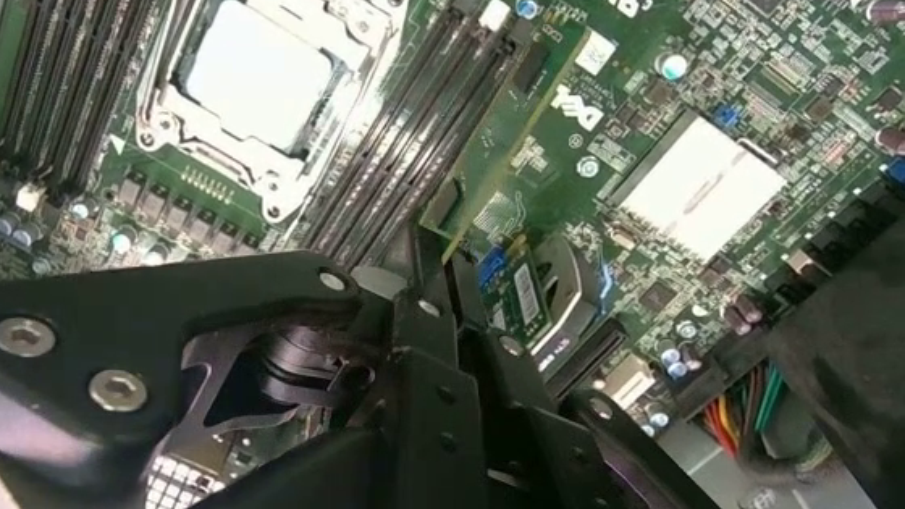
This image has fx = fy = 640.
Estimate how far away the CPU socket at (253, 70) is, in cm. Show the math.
Physical size ≈ 8.1 cm
Edge pixels: (158, 33), (370, 117)
Size in the image = √((370 - 158)² + (117 - 33)²) = 228 px
Depth = focal length · physical size / size in the image = 640 · 8.1 / 228 = 22.7 cm
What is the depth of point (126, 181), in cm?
25.3
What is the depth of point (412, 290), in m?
0.13
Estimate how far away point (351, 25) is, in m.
0.22
